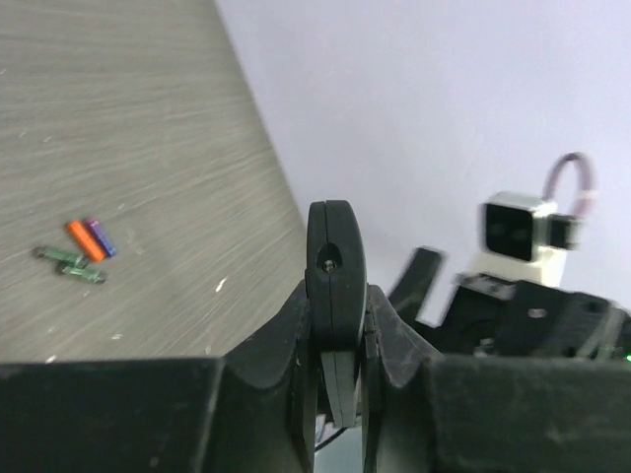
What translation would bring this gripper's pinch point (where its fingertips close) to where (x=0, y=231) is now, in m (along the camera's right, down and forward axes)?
(-0.263, -0.023, 0.214)

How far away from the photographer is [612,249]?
0.69 metres

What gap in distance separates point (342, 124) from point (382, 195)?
0.15 metres

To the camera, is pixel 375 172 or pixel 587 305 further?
pixel 375 172

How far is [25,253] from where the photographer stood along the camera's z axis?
37.5 centimetres

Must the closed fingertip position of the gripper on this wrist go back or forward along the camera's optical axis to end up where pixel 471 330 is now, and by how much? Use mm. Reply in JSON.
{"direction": "forward", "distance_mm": 135}

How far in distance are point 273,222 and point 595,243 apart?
550 millimetres

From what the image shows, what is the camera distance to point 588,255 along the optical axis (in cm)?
70.1

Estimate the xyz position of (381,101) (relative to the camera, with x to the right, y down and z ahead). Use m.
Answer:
(0.114, -0.233, 0.726)

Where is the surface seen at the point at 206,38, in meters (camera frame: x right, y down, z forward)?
(-0.173, -0.316, 0.691)

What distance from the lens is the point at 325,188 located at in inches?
31.97

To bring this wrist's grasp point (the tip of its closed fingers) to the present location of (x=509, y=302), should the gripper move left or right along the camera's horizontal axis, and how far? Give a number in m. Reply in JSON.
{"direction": "right", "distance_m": 0.118}

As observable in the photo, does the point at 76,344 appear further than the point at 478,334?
Yes

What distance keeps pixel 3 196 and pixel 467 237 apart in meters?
0.67

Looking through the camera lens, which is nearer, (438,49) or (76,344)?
(76,344)

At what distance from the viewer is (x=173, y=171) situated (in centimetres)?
55.2

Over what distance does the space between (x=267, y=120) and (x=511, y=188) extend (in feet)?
1.49

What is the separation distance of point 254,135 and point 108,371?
73.8 centimetres

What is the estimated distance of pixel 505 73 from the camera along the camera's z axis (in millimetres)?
649

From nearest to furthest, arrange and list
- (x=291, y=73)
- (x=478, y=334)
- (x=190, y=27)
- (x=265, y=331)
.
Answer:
(x=265, y=331) → (x=478, y=334) → (x=190, y=27) → (x=291, y=73)

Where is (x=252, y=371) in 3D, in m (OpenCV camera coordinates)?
(-0.011, 0.023, 0.073)

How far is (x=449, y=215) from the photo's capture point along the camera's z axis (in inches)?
29.79

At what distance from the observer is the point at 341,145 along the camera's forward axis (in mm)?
774

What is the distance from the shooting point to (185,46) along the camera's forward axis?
63.9 cm

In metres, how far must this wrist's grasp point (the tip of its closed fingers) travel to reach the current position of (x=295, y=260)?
0.61

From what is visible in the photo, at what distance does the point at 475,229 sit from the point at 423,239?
9.6cm

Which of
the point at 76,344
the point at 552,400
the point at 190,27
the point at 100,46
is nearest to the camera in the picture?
the point at 552,400
